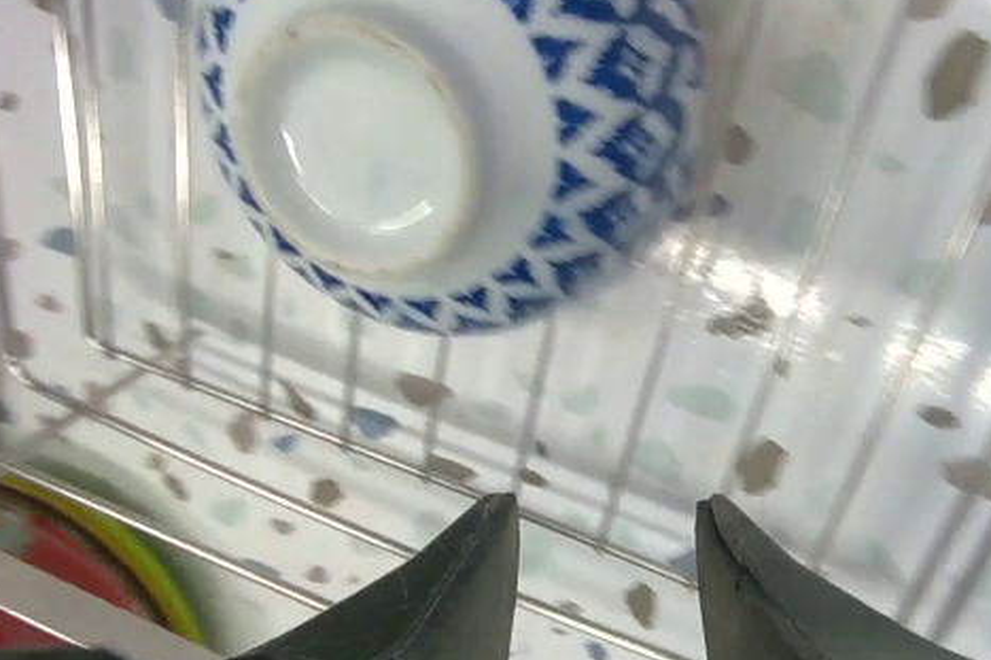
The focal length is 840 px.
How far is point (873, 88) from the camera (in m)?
0.204
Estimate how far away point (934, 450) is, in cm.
23.8
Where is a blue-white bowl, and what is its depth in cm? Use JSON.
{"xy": [450, 75], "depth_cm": 15.3}
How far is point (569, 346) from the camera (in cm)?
25.9
